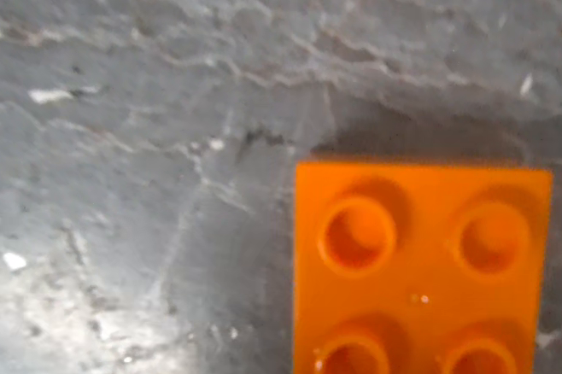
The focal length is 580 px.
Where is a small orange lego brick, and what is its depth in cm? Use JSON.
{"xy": [415, 243], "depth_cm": 7.2}
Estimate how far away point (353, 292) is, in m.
0.073
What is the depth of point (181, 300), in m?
0.095
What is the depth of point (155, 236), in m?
0.092
